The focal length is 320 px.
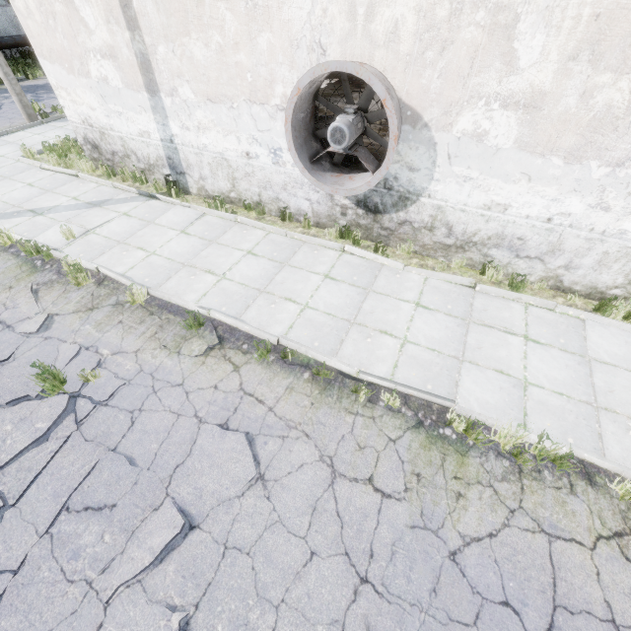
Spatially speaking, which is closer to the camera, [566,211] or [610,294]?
[566,211]

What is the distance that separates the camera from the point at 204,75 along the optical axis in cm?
683

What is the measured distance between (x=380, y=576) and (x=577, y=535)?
7.92ft

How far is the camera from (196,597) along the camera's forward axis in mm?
3314

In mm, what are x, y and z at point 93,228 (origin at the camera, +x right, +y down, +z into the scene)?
(-5637, -2213, 8000)

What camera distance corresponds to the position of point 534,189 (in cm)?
564

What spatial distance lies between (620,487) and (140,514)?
5992 millimetres

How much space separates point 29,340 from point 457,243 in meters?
8.54

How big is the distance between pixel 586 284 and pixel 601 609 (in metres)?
5.37

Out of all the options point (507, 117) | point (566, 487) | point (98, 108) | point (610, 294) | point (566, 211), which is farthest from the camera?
point (98, 108)

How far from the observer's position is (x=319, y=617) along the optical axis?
322 centimetres

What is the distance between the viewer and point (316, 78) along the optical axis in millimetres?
5602

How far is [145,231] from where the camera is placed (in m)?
8.02

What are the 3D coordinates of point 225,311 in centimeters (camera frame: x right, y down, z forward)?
(-176, -9, 615)

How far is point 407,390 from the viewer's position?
4883 mm

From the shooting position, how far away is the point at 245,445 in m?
4.32

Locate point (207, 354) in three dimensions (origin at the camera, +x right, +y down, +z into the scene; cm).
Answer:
(-186, 67, 544)

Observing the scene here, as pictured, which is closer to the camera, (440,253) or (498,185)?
(498,185)

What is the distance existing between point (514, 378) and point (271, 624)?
4702 mm

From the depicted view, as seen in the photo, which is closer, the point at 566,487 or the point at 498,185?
the point at 566,487

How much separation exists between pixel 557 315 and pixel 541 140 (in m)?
3.21

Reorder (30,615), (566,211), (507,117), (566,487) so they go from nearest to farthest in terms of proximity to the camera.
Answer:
(30,615), (566,487), (507,117), (566,211)

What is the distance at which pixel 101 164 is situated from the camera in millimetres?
10109
